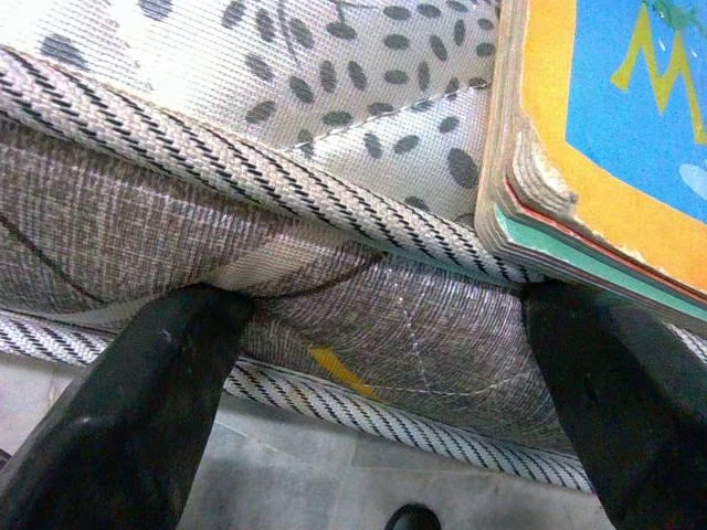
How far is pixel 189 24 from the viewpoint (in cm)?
7.9

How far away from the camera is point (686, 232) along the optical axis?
9.8 cm

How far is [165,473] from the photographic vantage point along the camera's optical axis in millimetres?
65

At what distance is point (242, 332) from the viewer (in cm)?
9.3

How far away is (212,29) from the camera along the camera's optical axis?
0.079 meters

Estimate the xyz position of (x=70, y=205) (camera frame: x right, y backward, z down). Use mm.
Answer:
(-46, -72, -10)

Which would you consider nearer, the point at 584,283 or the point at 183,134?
the point at 183,134

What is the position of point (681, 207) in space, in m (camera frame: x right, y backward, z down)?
(0.072, -0.100, -0.013)

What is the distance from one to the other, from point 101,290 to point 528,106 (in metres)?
0.087

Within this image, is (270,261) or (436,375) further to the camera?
(436,375)

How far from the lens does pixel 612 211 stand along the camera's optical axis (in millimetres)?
85

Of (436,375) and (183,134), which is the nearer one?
(183,134)

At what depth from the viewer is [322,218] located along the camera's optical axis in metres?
0.073

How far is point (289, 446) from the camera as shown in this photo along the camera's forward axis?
51.3 cm

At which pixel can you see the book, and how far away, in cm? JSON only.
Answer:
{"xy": [620, 120], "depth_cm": 9.9}

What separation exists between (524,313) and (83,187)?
86 millimetres

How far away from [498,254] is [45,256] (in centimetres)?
8.1

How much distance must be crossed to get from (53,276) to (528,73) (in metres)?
0.098
